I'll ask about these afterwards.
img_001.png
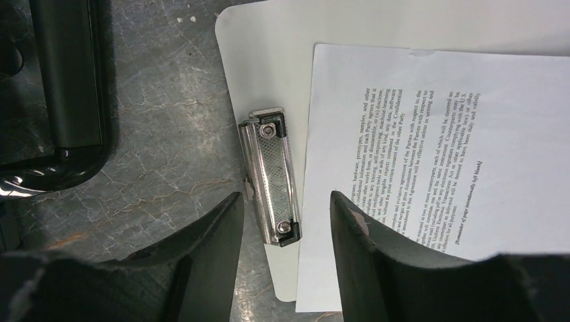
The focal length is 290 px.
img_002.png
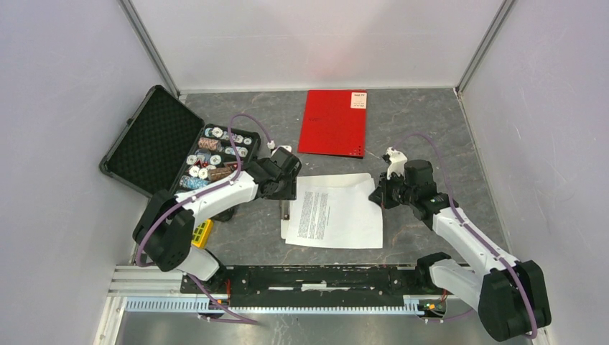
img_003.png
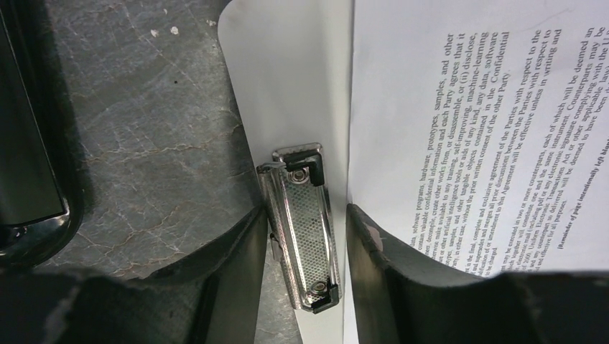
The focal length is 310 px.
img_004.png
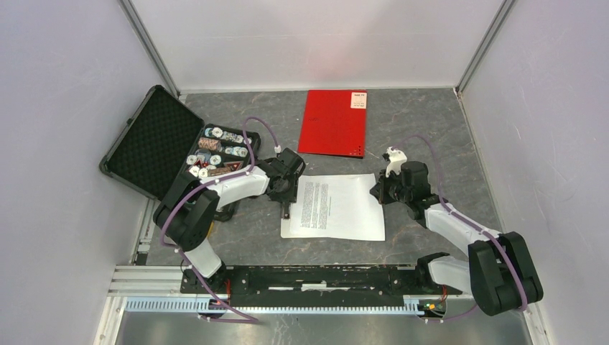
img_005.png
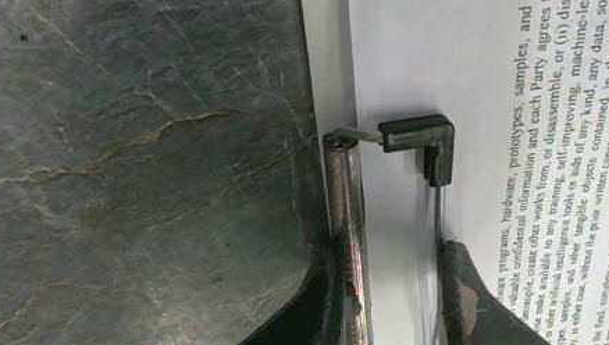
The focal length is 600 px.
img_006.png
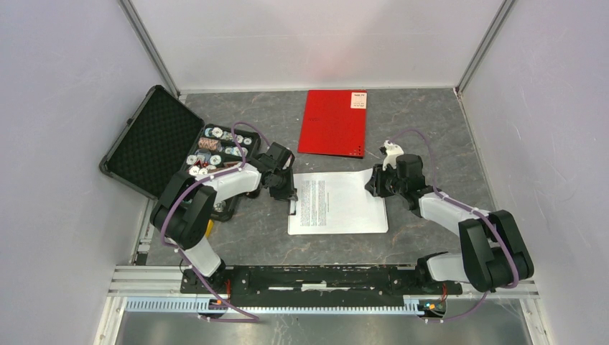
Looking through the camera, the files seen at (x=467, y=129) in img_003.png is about fourteen centimetres away.
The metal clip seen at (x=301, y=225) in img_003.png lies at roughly fourteen centimetres from the camera.
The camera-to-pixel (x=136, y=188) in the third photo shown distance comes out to fourteen centimetres.
